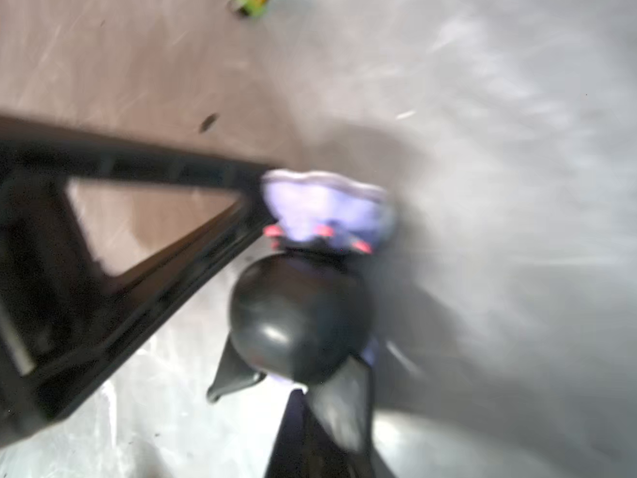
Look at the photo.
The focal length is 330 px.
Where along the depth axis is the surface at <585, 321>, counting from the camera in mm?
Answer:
about 70 mm
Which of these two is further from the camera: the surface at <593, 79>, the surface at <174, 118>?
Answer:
the surface at <174, 118>
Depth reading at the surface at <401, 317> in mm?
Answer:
about 90 mm
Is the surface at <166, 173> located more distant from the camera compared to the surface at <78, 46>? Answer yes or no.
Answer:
no
